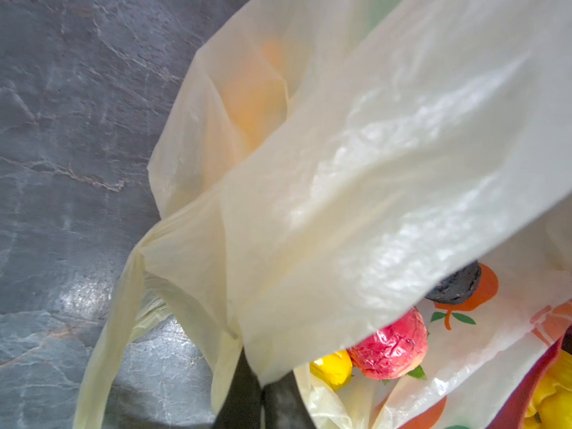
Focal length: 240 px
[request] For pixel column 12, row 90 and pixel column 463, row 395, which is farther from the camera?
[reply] pixel column 463, row 395
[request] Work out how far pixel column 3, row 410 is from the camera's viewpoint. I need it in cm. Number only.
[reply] 9.6
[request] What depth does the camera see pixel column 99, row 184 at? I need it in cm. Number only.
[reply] 10.3
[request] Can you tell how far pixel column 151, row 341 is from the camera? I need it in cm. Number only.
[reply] 12.0
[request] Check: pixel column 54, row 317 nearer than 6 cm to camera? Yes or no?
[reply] no
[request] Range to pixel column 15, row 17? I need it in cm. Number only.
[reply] 8.4
